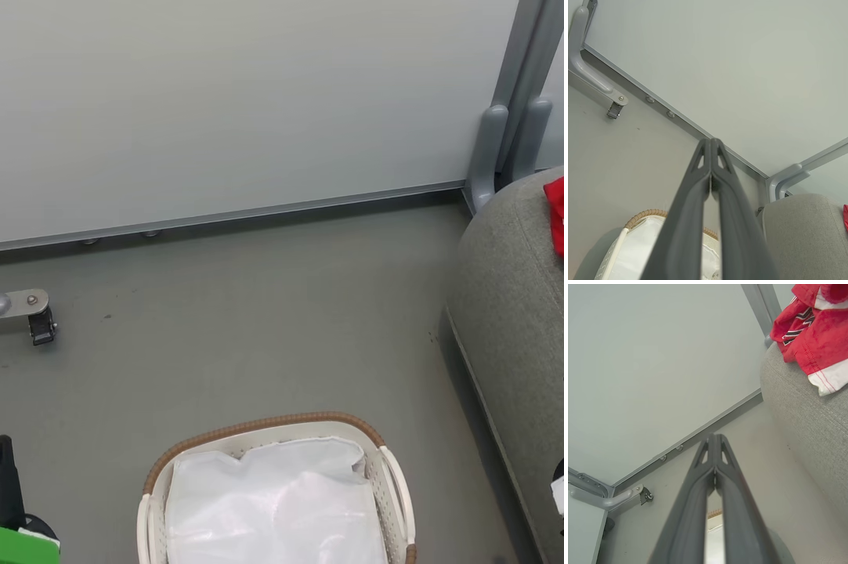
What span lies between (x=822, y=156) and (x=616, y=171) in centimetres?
81.9

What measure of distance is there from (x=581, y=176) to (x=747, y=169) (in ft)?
2.44

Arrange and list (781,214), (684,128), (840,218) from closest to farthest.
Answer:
1. (840,218)
2. (781,214)
3. (684,128)

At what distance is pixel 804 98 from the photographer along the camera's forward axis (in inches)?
26.50

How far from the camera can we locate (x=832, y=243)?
0.48m

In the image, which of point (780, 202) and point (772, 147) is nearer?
point (780, 202)

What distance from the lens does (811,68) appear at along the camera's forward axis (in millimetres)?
607

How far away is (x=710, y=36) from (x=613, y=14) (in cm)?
30.9

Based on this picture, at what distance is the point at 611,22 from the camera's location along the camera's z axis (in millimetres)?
592

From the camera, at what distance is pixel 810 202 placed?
596 millimetres

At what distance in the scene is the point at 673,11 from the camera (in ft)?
1.83

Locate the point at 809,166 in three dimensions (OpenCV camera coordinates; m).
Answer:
(0.469, 0.121, 0.865)

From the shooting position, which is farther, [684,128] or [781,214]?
[684,128]

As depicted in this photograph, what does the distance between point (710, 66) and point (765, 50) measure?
179 millimetres

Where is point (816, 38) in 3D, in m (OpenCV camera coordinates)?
(0.316, -0.296, 0.553)

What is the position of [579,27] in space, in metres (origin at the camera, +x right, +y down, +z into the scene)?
(-0.334, -0.295, 0.483)

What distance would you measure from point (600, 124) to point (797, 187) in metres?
0.94

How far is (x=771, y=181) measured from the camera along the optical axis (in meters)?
0.92

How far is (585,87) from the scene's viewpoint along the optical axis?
0.64 m

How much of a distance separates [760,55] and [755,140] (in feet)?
1.13

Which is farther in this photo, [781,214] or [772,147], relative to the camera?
[772,147]

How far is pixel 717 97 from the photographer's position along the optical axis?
0.71 metres

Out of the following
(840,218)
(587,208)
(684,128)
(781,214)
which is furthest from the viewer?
(684,128)
